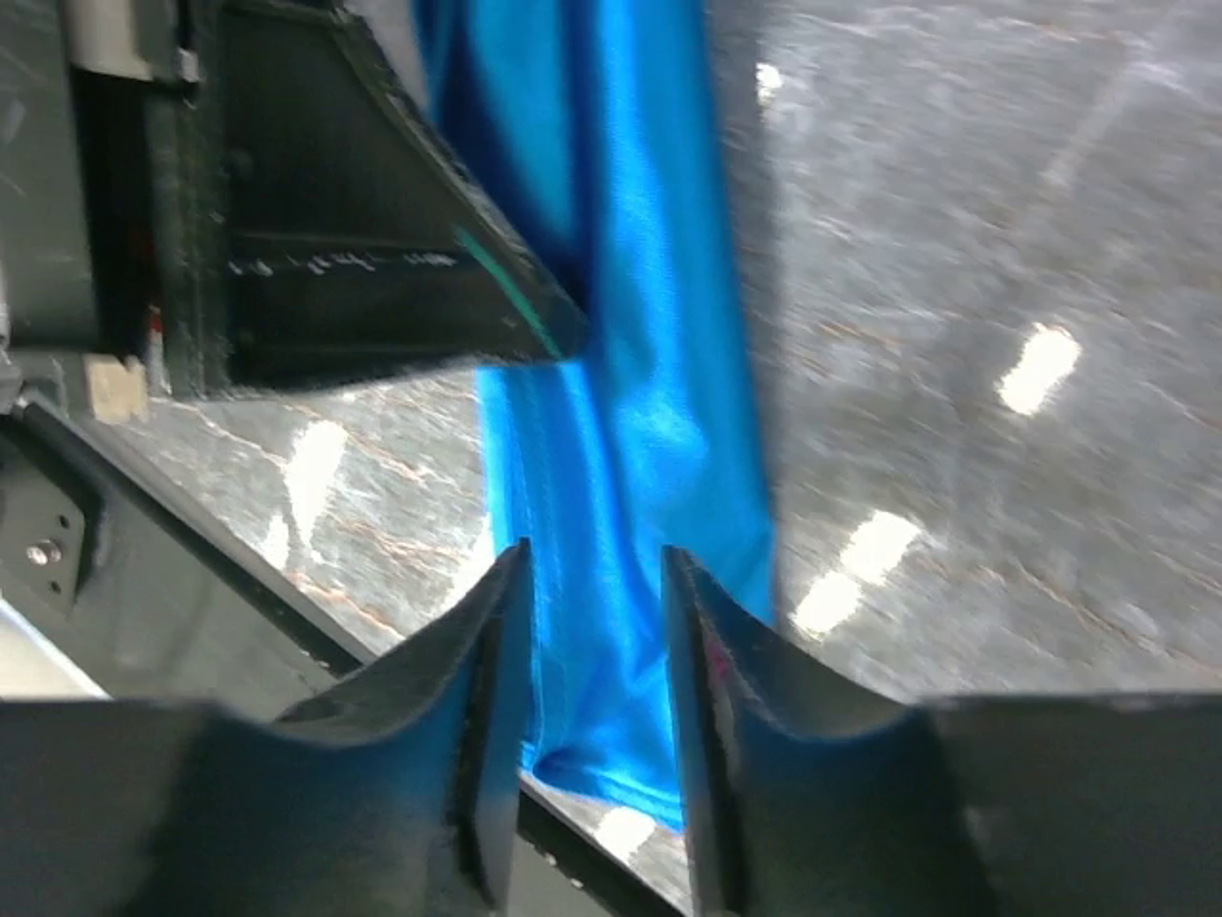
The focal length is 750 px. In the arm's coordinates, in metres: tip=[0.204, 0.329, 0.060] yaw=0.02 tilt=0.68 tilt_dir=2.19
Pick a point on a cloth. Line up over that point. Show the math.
Cloth: at (621, 449)
Where the gripper would land: (667, 496)
Gap right in the image ≈ -0.013 m
Gap up in the image ≈ 0.010 m
Image right, in the arm's axes = (cos(yaw), sin(yaw)) = (cos(0.02), sin(0.02)) = (1.000, 0.020)
Image up, in the arm's axes = (-sin(yaw), cos(yaw)) = (-0.020, 1.000)
Move = gap right · image right + gap up · image up = -0.013 · (1.000, 0.020) + 0.010 · (-0.020, 1.000) = (-0.013, 0.010) m
Goal = tip + move = (0.204, 0.329) + (-0.013, 0.010) = (0.191, 0.339) m
Distance to move = √((-0.013)² + 0.010²) = 0.016 m
Lined up to begin with (within 0.02 m)? 0.016 < 0.02, so yes
